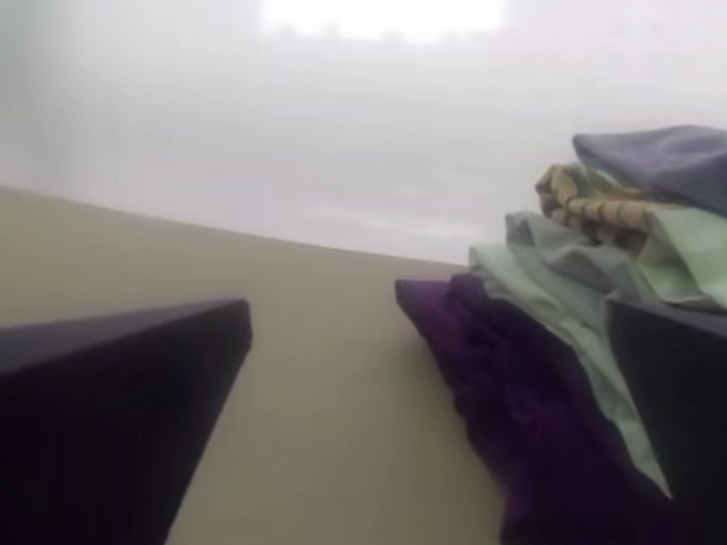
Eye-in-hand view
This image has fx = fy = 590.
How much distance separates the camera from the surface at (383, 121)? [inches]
Maybe 26.0 in.
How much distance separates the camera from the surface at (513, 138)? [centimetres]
About 62.6 cm from the camera.
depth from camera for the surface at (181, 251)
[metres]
Approximately 0.556 m.
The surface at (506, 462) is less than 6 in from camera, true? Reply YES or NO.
NO
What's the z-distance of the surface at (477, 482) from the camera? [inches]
11.2 in or so.
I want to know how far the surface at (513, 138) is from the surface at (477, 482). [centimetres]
Roughly 44.2 cm.
